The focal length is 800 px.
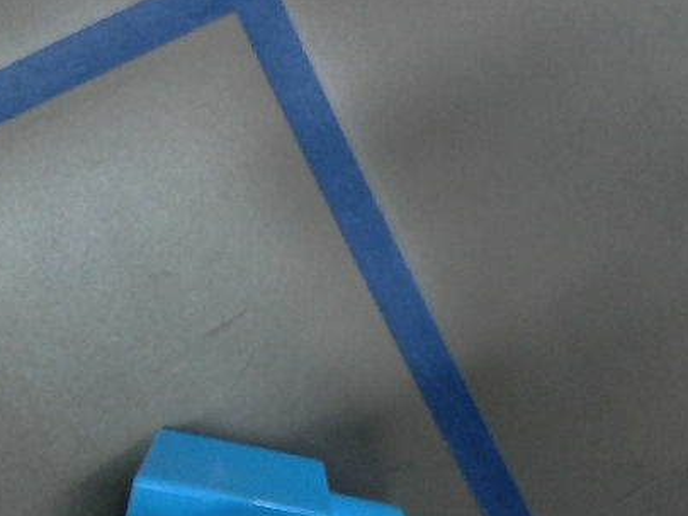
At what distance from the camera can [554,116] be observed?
0.176 metres

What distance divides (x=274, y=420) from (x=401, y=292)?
4.1 centimetres

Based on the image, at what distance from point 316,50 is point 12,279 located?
0.082 m

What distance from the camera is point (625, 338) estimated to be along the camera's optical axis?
0.601 feet

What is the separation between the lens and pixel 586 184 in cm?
17.8

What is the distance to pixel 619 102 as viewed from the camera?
0.578 ft

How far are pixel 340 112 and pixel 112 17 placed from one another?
5.2cm

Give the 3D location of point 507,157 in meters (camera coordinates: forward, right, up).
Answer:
(0.176, 0.036, 0.022)

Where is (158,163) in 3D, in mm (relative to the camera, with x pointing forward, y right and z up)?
(172, -40, 20)

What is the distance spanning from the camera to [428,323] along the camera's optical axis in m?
0.180

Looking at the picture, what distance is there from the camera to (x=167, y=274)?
0.175 m

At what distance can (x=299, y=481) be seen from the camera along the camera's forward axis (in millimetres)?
162

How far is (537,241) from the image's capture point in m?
0.179

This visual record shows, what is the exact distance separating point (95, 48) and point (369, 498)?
11.7 cm

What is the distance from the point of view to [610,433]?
0.186m

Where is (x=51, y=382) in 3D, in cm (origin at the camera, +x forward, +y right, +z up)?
(17.7, -6.5, -2.8)

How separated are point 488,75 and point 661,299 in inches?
2.58

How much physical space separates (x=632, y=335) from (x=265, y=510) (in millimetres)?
93
